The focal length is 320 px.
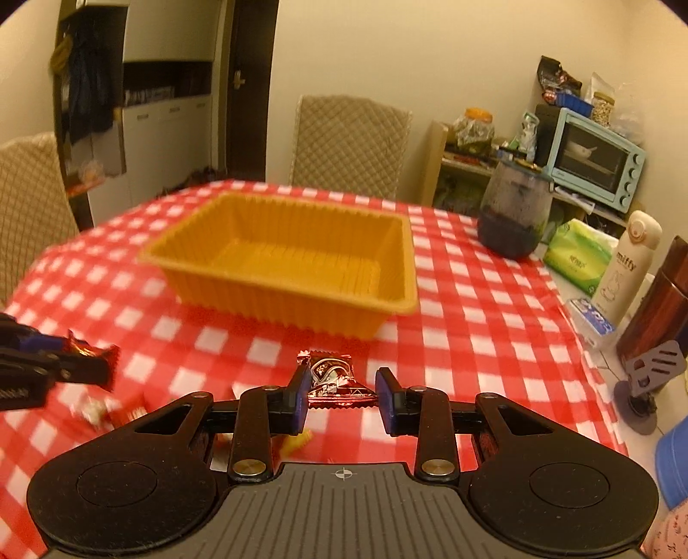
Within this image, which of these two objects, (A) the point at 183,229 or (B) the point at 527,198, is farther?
(B) the point at 527,198

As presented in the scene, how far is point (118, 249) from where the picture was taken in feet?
1.290

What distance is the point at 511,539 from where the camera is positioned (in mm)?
35

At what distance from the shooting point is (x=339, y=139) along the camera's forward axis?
1.090 m

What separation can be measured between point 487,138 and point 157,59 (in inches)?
92.94

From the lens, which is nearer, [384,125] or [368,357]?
[368,357]

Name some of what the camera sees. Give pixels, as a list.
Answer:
- glossy dark-red packet [333,380]

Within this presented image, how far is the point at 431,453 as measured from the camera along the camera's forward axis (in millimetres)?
62

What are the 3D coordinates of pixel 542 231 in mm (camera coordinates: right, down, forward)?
(341, -114, 467)

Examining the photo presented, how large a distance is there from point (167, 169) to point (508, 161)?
2.652m

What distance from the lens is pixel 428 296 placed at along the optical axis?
384mm

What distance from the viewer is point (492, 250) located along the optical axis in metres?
0.516

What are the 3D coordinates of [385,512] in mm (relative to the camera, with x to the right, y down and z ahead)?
(7, 36, 45)

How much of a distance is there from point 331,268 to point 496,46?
1314mm

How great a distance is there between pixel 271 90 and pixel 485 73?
93.9 cm

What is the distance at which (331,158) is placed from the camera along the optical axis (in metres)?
1.129

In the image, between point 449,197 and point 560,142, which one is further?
point 449,197

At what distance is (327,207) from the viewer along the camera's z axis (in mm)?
418
